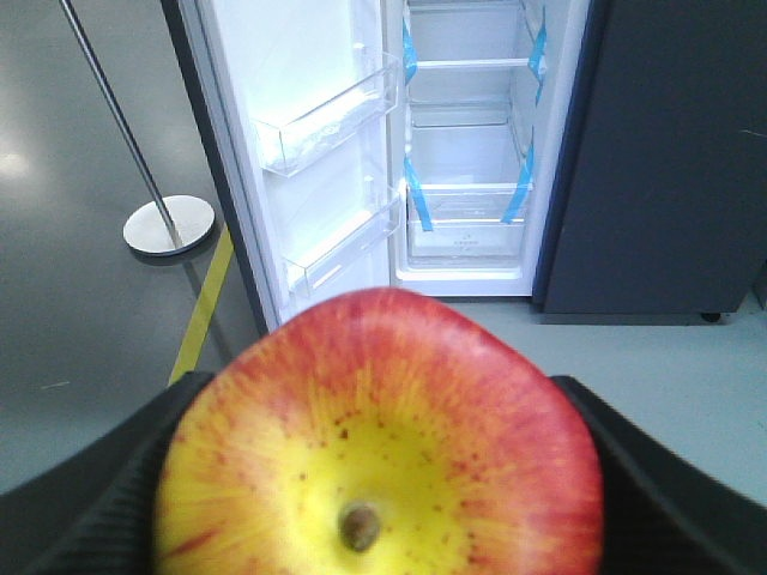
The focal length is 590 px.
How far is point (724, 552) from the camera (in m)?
0.063
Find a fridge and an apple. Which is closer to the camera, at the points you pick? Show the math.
Fridge: at (385, 134), depth ≈ 109.0 cm
Apple: at (381, 440), depth ≈ 8.7 cm
Depths: 8.7 < 109.0
Closer: apple
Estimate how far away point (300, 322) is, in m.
0.099
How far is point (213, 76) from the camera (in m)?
0.787
